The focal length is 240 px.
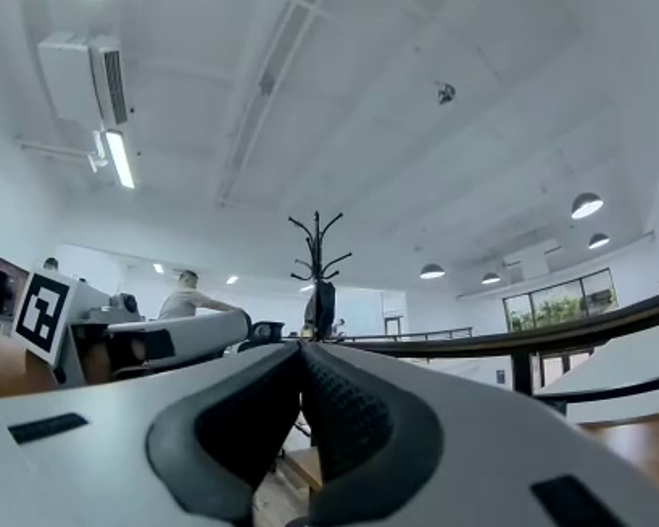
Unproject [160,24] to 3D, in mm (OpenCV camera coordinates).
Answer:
(-1889, -2667, 1536)

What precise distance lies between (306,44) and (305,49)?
6.5 centimetres

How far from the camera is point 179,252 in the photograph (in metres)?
5.273

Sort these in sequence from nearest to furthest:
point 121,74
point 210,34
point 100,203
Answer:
point 121,74
point 210,34
point 100,203

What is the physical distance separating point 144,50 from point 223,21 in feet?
3.771

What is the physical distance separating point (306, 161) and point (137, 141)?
317.7 cm

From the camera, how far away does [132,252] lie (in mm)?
4726

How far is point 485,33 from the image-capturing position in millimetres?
1980

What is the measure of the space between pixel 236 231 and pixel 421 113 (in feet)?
15.749

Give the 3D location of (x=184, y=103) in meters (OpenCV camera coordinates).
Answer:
(-2.097, -2.282, 2.668)

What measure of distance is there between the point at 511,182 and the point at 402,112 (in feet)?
11.509

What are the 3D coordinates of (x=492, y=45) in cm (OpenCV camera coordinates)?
(226.5, -267.8, 213.4)

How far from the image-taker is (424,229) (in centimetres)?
677.0

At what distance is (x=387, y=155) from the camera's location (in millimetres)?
4192

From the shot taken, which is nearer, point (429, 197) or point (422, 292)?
point (429, 197)

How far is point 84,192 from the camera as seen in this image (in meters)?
3.927

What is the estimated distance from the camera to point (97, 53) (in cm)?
118.6

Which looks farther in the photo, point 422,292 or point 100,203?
point 422,292

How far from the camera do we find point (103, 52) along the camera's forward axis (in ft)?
3.748

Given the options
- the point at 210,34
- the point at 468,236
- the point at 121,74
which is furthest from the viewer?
the point at 468,236

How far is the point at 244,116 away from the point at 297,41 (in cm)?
137.0

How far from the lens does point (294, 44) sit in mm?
2033

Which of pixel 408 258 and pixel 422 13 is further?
pixel 408 258
